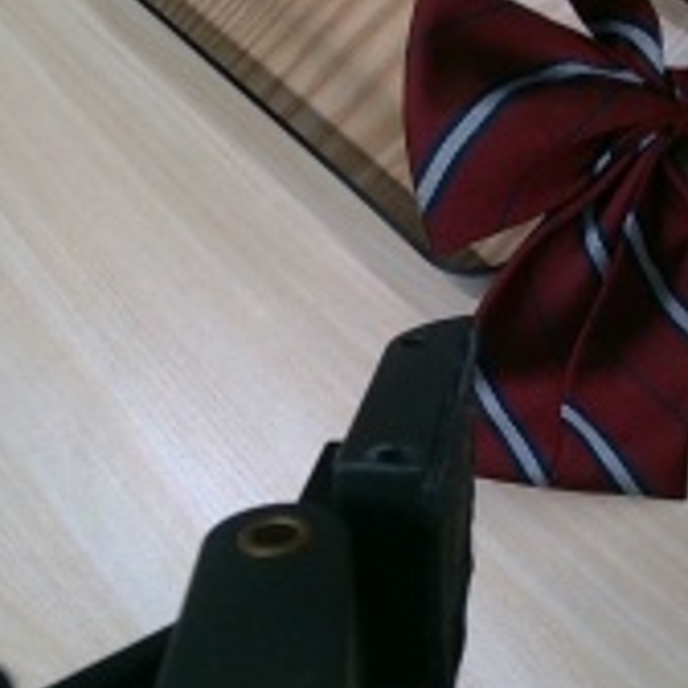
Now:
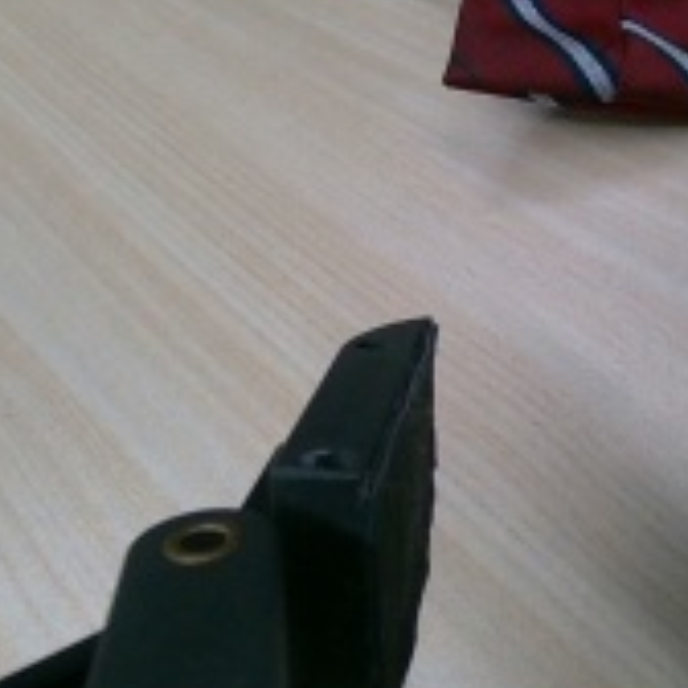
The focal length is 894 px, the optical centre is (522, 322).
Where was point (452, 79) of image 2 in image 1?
hidden
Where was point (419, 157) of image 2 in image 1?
hidden
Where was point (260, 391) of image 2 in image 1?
hidden
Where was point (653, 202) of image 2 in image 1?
[572, 552]
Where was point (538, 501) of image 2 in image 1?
out of view
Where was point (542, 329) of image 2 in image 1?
[482, 647]
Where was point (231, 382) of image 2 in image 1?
hidden
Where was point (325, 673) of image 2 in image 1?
on the gripper
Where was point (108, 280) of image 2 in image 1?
[160, 536]
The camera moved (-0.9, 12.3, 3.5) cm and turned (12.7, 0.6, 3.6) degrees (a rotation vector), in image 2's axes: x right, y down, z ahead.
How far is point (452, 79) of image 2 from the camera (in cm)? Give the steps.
In image 1: hidden, so can't triangulate
Depth ≈ 16.1 cm
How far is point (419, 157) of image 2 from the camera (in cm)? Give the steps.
In image 1: hidden, so can't triangulate
Depth ≈ 18.0 cm
